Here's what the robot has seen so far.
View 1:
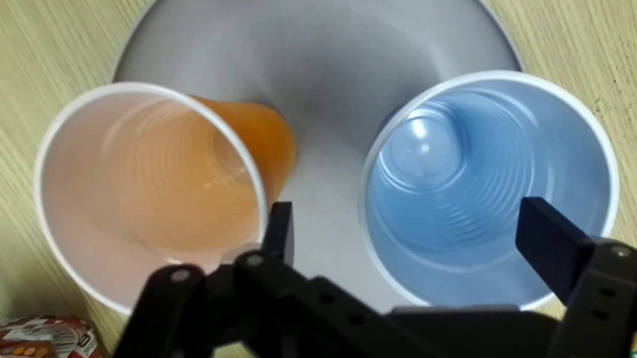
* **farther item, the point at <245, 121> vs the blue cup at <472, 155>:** the blue cup at <472, 155>
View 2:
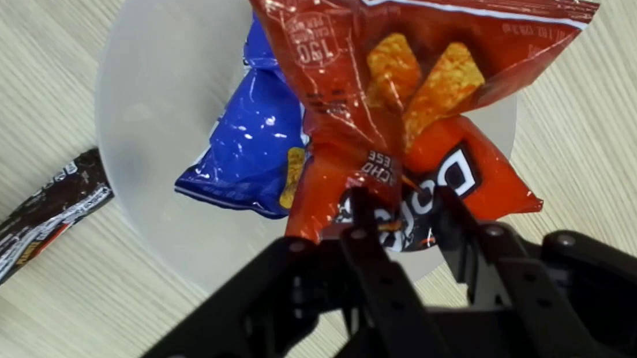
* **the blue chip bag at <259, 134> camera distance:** 21 cm
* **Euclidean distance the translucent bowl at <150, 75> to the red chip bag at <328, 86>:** 11 cm
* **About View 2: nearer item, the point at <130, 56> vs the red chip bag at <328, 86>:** the red chip bag at <328, 86>
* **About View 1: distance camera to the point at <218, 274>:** 12 cm
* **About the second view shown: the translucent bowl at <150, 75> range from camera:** 22 cm
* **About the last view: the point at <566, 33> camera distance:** 15 cm
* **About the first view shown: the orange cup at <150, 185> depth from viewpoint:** 22 cm
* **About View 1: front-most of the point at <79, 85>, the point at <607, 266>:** the point at <607, 266>
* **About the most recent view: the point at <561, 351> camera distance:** 7 cm
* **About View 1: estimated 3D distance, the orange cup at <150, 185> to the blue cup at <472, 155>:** 18 cm
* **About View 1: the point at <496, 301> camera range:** 16 cm
